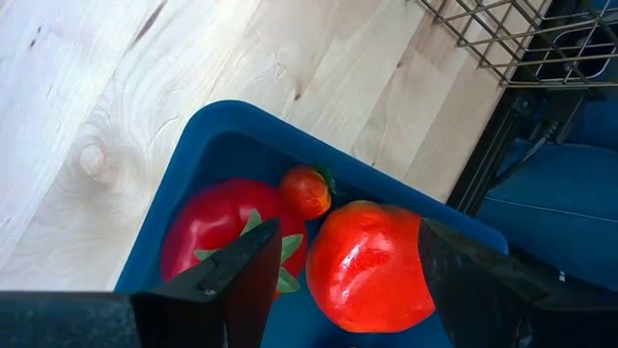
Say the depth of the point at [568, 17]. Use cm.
About 23.8 cm.

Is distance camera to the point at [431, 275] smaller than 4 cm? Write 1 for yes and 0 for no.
0

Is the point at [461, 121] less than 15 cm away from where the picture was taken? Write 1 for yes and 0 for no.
0

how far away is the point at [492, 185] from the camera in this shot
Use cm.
About 24.7 cm.

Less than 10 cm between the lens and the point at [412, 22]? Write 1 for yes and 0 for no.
0

